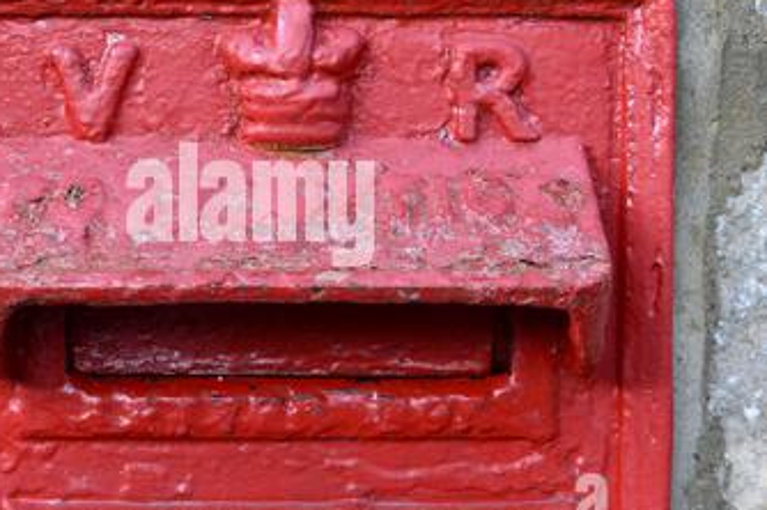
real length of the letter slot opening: 6 inches.
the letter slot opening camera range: 26 inches.
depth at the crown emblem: 26 inches.
